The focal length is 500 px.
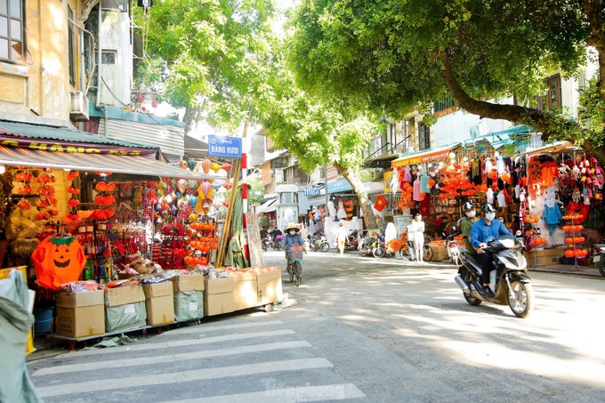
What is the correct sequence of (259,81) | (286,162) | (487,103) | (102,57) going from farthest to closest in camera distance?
1. (286,162)
2. (259,81)
3. (102,57)
4. (487,103)

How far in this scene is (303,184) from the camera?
1881 inches

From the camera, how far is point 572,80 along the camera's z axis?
678 inches

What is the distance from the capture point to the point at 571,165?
14875 millimetres

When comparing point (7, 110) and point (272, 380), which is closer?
point (272, 380)

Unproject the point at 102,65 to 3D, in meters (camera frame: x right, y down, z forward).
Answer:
(-6.18, -4.21, 15.44)

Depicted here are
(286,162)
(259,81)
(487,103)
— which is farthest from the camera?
(286,162)

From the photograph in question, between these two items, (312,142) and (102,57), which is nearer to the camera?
(102,57)

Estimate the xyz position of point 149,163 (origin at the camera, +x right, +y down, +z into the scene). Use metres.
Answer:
(-2.75, -0.69, 9.00)

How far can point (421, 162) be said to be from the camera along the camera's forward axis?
20.0m

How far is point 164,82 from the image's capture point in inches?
862

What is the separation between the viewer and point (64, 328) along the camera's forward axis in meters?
7.33

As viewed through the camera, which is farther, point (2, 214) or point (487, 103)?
point (487, 103)

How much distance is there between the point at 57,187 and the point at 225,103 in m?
11.9

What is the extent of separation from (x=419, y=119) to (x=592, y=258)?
43.9 ft

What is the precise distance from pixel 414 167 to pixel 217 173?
11278 millimetres

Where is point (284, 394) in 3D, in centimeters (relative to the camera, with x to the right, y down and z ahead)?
(-17, 182, 470)

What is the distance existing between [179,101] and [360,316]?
54.0 feet

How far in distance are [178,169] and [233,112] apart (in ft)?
42.4

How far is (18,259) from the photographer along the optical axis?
8664 millimetres

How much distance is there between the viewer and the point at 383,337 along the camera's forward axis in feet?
22.4

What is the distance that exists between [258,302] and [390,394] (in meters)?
5.39

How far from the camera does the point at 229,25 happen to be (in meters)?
20.9
